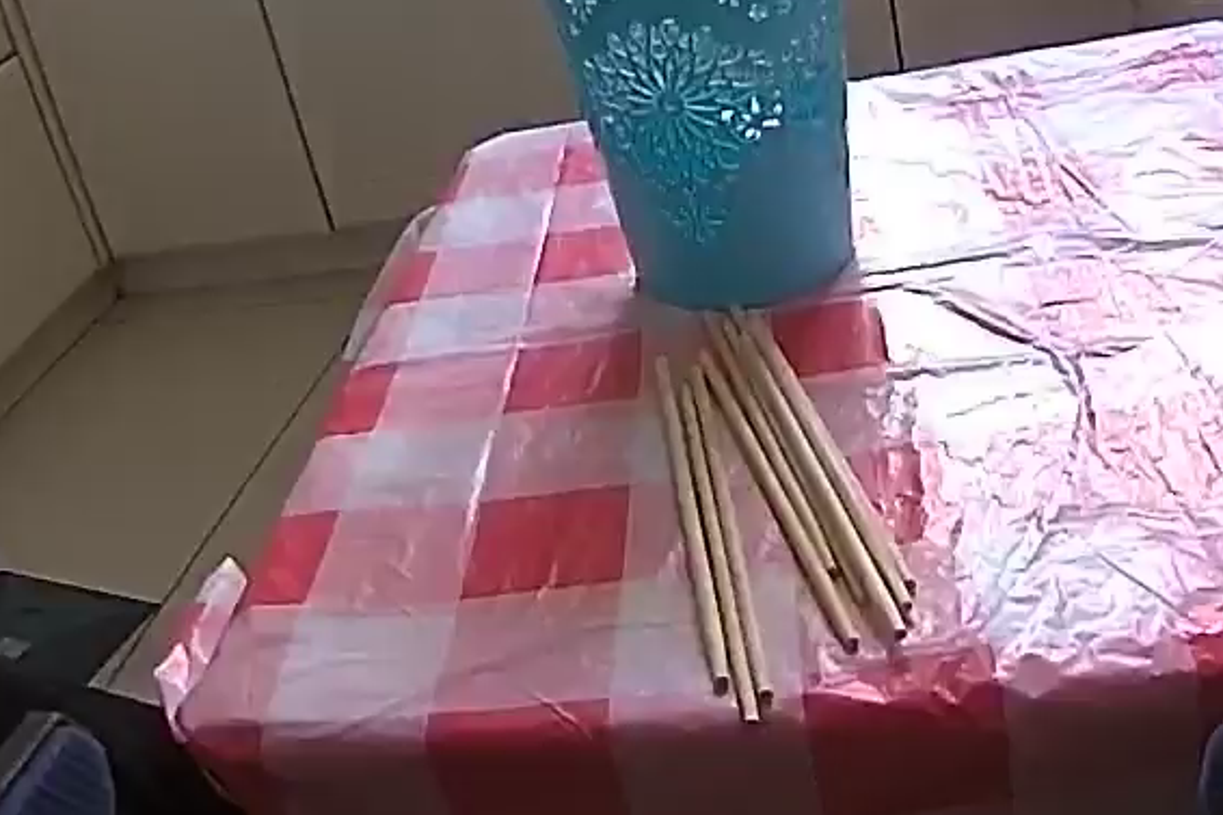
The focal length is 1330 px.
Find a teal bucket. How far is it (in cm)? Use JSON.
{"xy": [699, 16], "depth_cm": 50.6}
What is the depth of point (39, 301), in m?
1.661
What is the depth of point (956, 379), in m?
0.498
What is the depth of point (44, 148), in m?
1.668
